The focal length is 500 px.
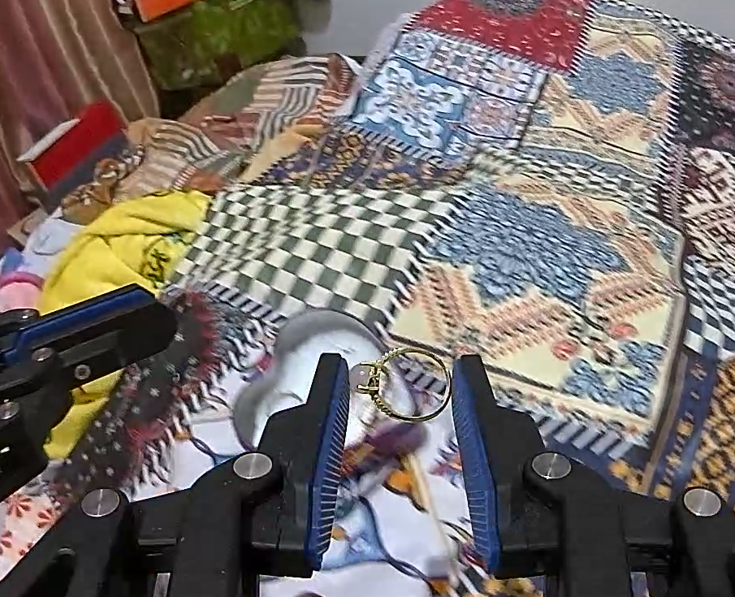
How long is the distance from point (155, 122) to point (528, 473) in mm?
1136

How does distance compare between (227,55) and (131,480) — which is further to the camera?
(227,55)

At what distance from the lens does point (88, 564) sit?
58 mm

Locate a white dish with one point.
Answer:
(300, 369)

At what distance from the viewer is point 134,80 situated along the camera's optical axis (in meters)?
1.612

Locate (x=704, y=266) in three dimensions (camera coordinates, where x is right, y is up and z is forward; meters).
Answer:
(0.281, 0.020, 0.350)

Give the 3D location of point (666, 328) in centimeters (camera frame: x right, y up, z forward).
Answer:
(17.8, -2.2, 26.2)

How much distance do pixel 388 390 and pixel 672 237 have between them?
0.277 m

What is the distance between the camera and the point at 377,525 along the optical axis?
0.241 metres

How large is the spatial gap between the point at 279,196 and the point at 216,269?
0.100m

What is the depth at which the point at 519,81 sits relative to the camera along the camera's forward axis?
22.93 inches

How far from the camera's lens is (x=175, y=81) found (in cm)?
160.3

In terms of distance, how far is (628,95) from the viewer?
0.533m

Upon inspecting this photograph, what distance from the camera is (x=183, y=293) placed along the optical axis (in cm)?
40.4

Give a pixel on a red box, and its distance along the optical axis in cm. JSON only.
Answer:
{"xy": [72, 142], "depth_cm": 106.3}

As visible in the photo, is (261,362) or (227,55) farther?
(227,55)

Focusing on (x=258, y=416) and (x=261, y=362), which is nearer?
(x=258, y=416)

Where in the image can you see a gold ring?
(405, 386)

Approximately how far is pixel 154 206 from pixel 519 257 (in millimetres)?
450

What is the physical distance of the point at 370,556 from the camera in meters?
0.229
